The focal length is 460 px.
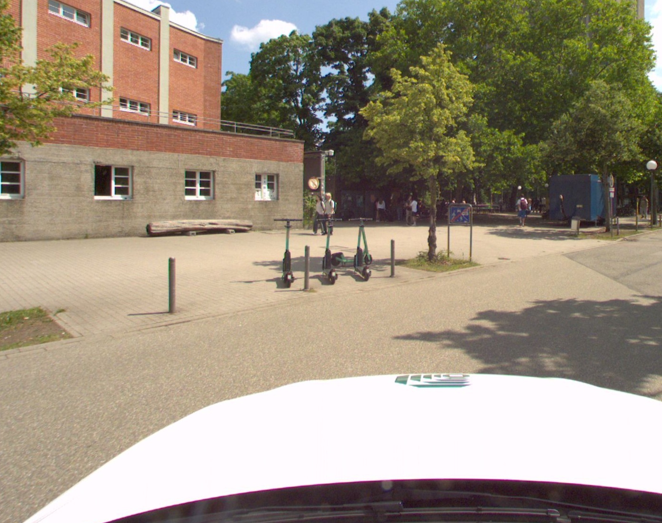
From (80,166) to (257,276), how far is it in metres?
10.1

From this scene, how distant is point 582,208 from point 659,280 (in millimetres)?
17216

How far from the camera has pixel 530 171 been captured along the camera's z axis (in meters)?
24.3

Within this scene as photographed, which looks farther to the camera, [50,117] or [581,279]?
[581,279]

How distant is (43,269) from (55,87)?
20.3 feet

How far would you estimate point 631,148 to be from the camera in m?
20.9

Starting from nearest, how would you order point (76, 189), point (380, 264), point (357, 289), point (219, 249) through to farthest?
point (357, 289)
point (380, 264)
point (219, 249)
point (76, 189)

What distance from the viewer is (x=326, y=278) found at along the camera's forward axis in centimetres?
993

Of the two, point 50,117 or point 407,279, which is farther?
point 407,279

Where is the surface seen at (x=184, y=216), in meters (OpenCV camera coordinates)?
(-5.42, -1.84, 19.27)

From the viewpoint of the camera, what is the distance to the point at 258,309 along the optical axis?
24.7 feet

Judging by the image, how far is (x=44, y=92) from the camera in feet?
21.8

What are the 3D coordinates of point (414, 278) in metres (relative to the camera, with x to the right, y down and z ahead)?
(1.86, 0.36, 9.86)

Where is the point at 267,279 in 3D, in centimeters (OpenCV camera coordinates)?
(-119, 31, 1005)

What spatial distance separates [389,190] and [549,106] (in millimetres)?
13797

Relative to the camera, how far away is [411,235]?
20015mm

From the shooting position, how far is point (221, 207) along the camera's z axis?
20.1m

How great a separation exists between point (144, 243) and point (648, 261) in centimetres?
1560

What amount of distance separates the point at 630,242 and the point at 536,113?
14.8 metres

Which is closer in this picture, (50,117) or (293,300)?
(50,117)

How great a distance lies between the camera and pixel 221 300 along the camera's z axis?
8.15 meters

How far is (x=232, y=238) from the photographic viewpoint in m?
18.2

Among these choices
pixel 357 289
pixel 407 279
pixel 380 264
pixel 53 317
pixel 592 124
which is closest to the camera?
pixel 53 317
